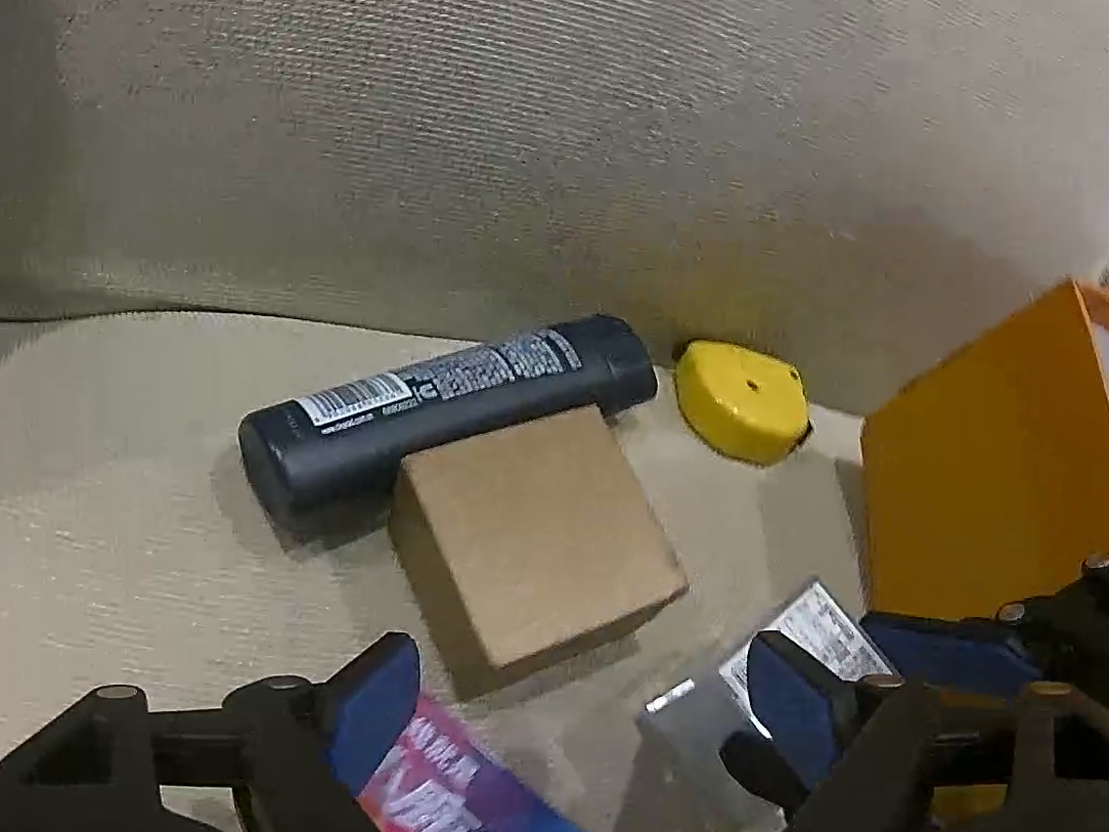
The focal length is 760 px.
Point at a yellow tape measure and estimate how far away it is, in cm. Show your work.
Pixel: (743, 401)
Edge pixels: (672, 380), (811, 429)
Apparent size = sqrt((811 - 672)^2 + (429 - 380)^2) = 147 px
Physical size: about 5.5 cm
Distance from the camera = focal length * physical size / apparent size = 760 * 5.5 / 147 = 28.4 cm
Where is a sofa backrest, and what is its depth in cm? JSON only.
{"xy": [530, 49], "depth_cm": 20.0}
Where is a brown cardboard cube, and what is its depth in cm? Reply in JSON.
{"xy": [535, 545], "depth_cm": 18.2}
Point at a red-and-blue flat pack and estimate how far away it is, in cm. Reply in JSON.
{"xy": [457, 794], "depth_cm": 17.0}
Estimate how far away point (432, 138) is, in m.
0.214
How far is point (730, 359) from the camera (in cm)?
27.7
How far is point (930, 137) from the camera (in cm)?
24.0
